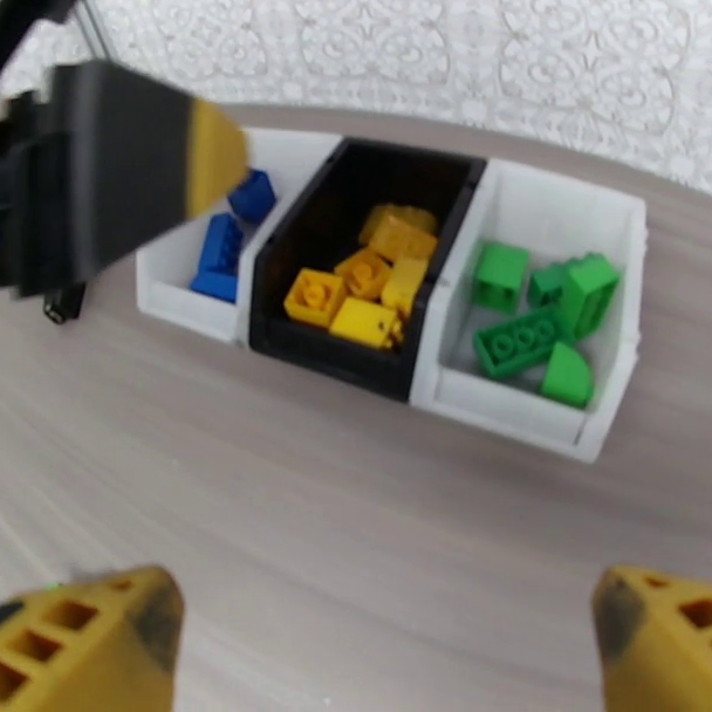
lateral and vertical end effector move to the black bin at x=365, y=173:
Left 0.02 metres and up 0.04 metres
left/right shift for the green lego at x=502, y=262:
Right 0.08 metres
the blue brick at x=252, y=198 distance from fingertips:
0.39 metres
the green lego at x=502, y=262 forward offset from the jaw tips along the approach axis:
0.28 metres
the black bin depth along approach from the gripper tips:
0.35 metres
